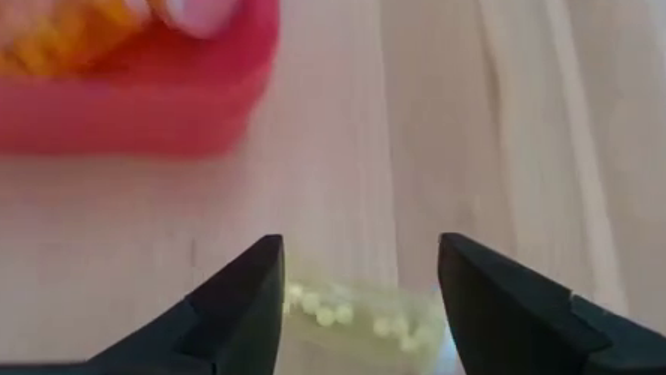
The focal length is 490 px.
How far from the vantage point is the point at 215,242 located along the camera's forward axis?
0.173 meters

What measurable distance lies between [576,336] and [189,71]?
16.4 cm

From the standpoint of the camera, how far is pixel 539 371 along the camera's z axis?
67 mm

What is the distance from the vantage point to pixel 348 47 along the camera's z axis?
20.5 centimetres

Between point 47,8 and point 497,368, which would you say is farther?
point 47,8

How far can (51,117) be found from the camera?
139 mm

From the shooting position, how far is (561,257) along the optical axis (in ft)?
0.634

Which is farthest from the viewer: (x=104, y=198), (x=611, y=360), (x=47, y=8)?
(x=104, y=198)

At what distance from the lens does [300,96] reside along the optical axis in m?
0.195

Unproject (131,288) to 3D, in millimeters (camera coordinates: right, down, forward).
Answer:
(-69, 35, 164)

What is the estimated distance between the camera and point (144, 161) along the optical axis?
177 millimetres

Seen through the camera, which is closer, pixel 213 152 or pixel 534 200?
pixel 213 152

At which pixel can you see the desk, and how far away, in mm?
(551, 86), 217 mm

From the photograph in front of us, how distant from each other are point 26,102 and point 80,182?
47 mm

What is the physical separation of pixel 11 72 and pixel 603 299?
22.9cm

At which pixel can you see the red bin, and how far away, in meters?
[71, 110], 0.133 meters

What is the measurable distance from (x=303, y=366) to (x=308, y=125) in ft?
0.296

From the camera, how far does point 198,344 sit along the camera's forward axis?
0.060m

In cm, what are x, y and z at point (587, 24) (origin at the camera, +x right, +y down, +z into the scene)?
(12.2, -7.8, 23.1)
